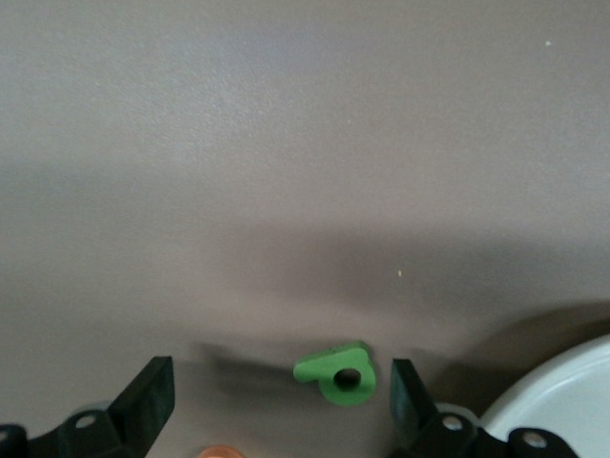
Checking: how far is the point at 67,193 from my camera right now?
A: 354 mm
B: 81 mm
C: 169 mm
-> C
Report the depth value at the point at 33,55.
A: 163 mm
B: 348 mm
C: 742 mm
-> A
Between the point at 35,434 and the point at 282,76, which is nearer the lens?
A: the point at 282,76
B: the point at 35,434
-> A
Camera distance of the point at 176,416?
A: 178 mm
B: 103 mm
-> A
